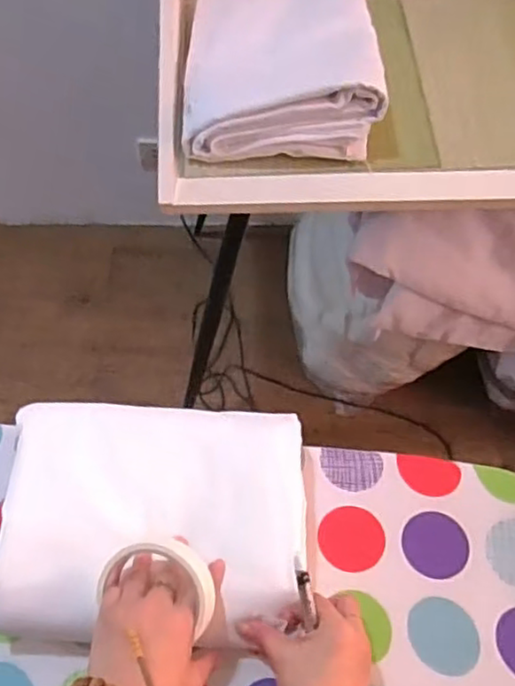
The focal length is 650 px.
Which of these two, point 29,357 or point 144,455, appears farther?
point 29,357

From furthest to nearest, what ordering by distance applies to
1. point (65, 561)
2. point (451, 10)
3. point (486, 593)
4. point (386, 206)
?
point (451, 10) > point (386, 206) > point (486, 593) > point (65, 561)

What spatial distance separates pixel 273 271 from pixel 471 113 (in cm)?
81.7

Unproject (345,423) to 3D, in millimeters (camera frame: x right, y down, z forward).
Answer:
(192, 177, 1439)

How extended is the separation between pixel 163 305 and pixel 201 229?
219mm

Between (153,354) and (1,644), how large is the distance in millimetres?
976

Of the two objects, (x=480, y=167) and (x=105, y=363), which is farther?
(x=105, y=363)

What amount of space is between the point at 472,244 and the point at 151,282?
82.5 cm

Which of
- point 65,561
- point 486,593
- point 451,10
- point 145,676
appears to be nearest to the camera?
point 145,676

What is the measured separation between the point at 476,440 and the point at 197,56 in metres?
0.972

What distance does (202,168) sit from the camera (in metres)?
0.779

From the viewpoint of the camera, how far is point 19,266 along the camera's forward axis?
157.2cm

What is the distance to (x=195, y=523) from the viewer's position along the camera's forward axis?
0.558 metres

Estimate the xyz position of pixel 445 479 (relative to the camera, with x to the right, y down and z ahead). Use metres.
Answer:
(0.187, 0.136, 0.655)

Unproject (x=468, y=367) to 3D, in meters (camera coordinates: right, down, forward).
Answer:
(0.446, 0.053, 1.403)

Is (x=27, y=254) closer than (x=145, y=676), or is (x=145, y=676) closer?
(x=145, y=676)

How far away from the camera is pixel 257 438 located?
58.5 centimetres

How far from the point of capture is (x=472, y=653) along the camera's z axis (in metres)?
0.565

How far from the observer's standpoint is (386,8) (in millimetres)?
922

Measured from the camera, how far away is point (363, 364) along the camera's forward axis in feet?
4.414

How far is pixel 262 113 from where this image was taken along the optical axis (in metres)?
0.742

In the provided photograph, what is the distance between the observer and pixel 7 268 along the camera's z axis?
1.569 m

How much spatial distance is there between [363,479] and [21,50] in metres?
1.378
